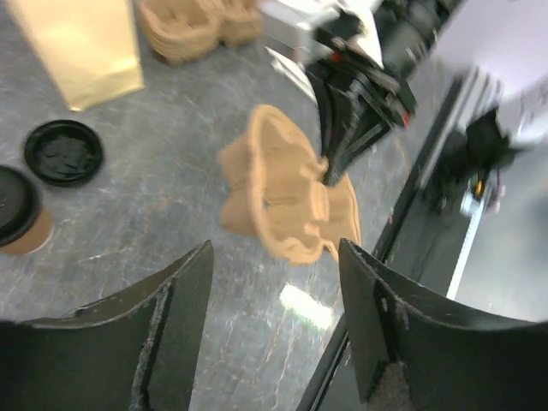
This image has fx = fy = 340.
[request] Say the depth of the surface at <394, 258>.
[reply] 53.3 centimetres.
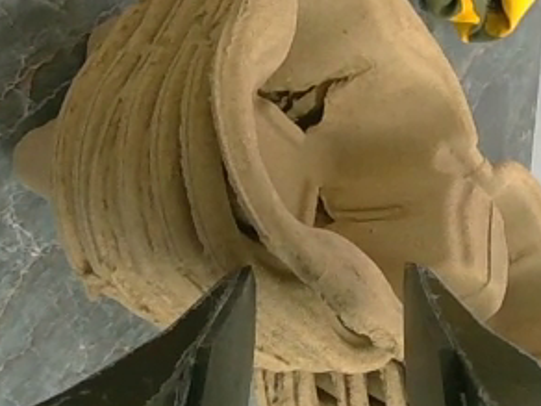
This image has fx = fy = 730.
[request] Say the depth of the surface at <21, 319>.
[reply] 23.2 centimetres.
